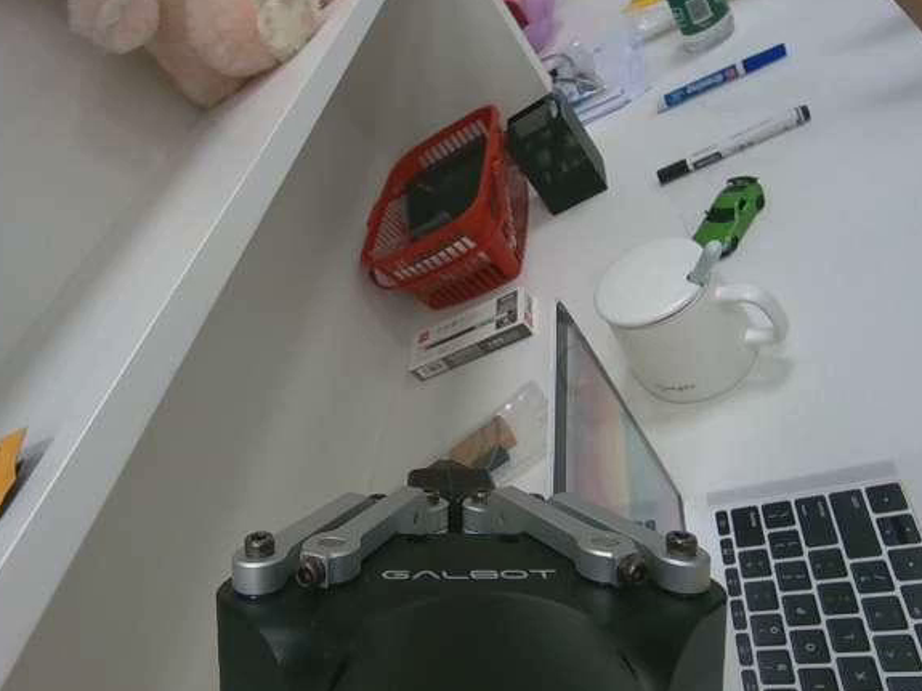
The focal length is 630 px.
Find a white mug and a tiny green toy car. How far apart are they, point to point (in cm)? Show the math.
White mug: at (690, 340), depth ≈ 43.6 cm
Tiny green toy car: at (740, 204), depth ≈ 55.1 cm
Difference across the image ≈ 15.2 cm
Depth difference = 55.1 − 43.6 = 11.5 cm
Straight-line distance = √(difference across the image² + depth difference²) = √(15.2² + 11.5²) = 19.1 cm
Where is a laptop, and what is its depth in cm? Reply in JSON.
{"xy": [818, 557], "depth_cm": 35.2}
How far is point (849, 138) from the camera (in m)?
0.542
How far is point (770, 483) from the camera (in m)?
0.399
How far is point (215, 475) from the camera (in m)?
0.514
